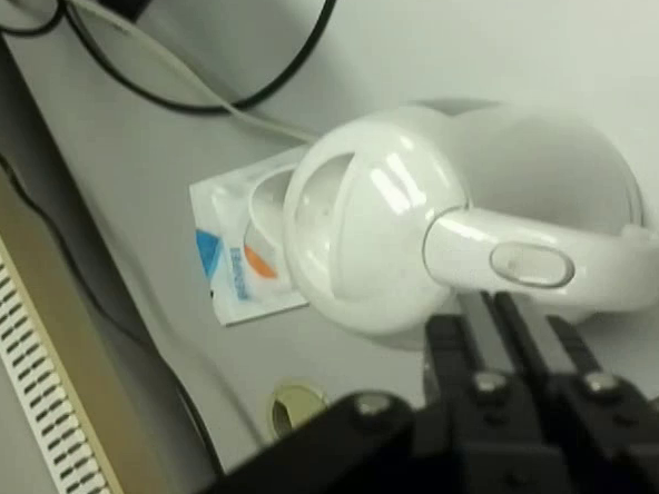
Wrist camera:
Query: dist the point at [218, 463] to the point at [508, 158] (metres)?
Result: 0.52 meters
Query: What depth would a depth sensor at the camera report for the point at [269, 140] (metres)?
Result: 0.78 meters
Query: Am I right that the point at [508, 158] is closer to the camera than the point at [218, 463], or not? Return a boolean.
Result: true
Query: The point at [2, 343] or the point at [193, 351], farther from camera?
Result: the point at [193, 351]
Query: In the actual world, the point at [269, 140] is how far from the point at [193, 351] (metres)?
Result: 0.24 meters
Query: What's the distance to the point at [123, 452] from the camera position (metres)?
Result: 0.67 meters
Query: Tell me the distance between the point at [219, 31] and the point at [123, 452]. (in metres)
Result: 0.40 meters
Query: What's the depth of the point at [219, 31] in this frame (metres)?
Result: 0.80 meters
